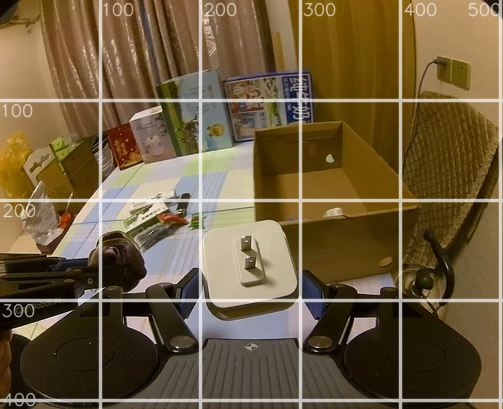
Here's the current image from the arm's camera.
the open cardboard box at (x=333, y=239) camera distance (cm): 27.4
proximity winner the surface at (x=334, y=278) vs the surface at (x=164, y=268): surface at (x=334, y=278)
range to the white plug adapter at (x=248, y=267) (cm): 12.7
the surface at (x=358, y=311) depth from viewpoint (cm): 8.1
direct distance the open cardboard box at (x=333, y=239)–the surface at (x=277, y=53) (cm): 111.2
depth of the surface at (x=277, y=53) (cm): 97.8
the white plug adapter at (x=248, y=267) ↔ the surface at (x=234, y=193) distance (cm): 44.7
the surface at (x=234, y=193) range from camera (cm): 56.4
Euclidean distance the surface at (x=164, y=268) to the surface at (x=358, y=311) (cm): 39.2
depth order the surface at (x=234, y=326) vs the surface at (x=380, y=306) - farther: surface at (x=234, y=326)
